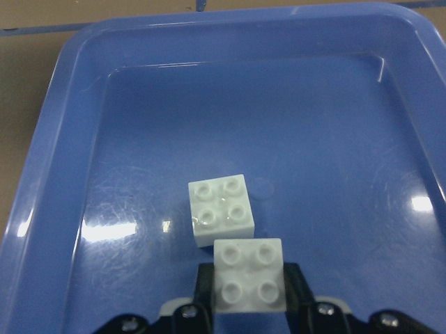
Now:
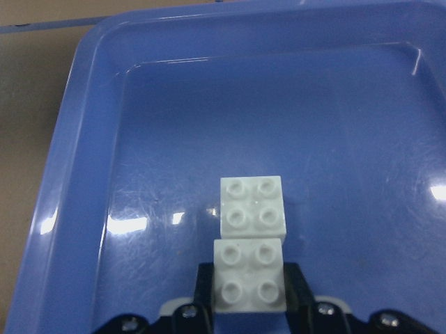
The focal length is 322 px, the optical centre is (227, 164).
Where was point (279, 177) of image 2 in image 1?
[242, 176]
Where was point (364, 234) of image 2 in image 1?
[323, 228]
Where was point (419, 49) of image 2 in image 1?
[382, 59]
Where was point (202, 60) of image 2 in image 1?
[180, 66]
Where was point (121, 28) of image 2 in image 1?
[103, 34]
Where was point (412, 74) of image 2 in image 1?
[378, 81]
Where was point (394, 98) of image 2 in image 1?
[358, 103]
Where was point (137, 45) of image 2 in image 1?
[118, 50]
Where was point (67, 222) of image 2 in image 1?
[44, 214]
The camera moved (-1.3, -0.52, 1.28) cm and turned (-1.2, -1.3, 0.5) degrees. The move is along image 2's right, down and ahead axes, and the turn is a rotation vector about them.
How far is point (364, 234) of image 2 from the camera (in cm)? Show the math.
Same point in image 1: (323, 228)
Lens distortion: small
Corrected for the turn = (323, 228) rotated by (1.2, 1.3, -0.5) degrees = (331, 221)
Shift in x = 331 − 364 = -33 px
Pixels from centre = 331 − 227 = 104 px
Depth = (focal length × move right − pixels from centre × move ahead) ÷ shift = (322 × (-1.3) − 104 × 1.28) ÷ (-33) = (-418.6 − 133.12) ÷ (-33) = -551.72 ÷ (-33) = 16.7 cm
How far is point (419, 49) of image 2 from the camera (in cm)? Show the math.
Same point in image 1: (382, 59)
Lens distortion: small
Corrected for the turn = (382, 59) rotated by (1.2, 1.3, -0.5) degrees = (391, 49)
Shift in x = 391 − 419 = -28 px
Pixels from centre = 391 − 227 = 164 px
Depth = (focal length × move right − pixels from centre × move ahead) ÷ shift = (322 × (-1.3) − 164 × 1.28) ÷ (-28) = (-418.6 − 209.92) ÷ (-28) = -628.52 ÷ (-28) = 22.4 cm
